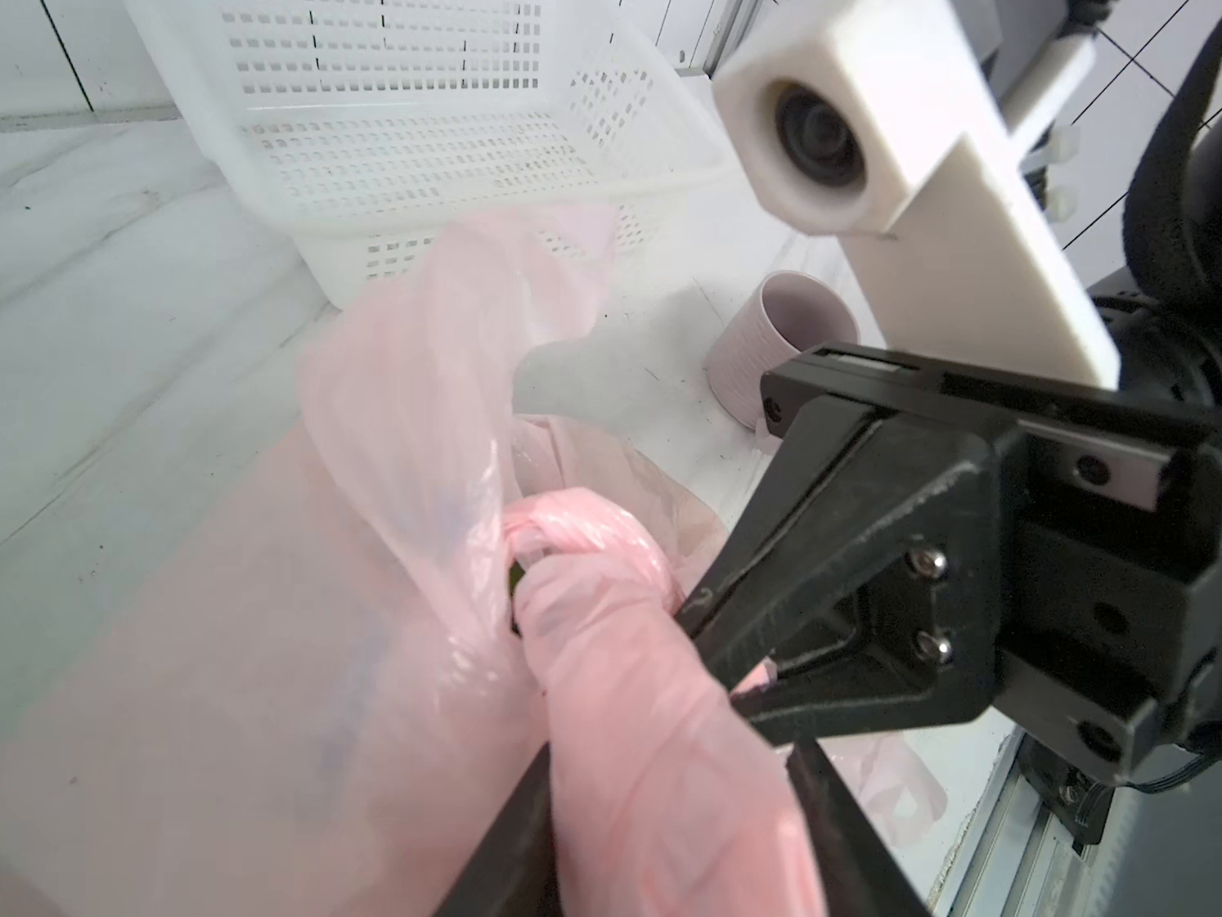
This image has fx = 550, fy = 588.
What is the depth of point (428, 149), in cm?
46.5
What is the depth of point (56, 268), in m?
0.314
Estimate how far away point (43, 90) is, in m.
0.370
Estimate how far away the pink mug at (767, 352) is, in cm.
42.8
